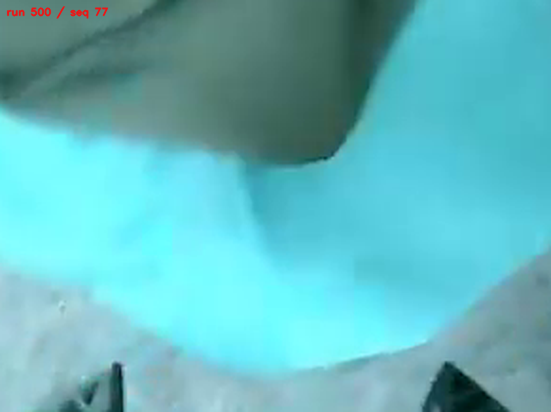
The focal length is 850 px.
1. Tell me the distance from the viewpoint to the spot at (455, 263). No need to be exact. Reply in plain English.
Looks like 0.21 metres.
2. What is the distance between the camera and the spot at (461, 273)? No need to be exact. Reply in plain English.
That's 0.21 metres.
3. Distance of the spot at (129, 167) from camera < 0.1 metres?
no
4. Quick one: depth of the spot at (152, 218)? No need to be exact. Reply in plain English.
Approximately 0.18 metres.
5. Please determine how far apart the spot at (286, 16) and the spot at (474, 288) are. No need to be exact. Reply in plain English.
approx 0.09 metres
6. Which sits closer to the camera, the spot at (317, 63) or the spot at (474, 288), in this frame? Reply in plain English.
That's the spot at (317, 63).
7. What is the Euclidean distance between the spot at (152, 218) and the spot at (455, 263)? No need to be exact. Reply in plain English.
Best guess: 0.08 metres.
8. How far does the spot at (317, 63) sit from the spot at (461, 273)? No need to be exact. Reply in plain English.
About 0.08 metres apart.
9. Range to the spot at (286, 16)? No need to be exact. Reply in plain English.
Maybe 0.16 metres.
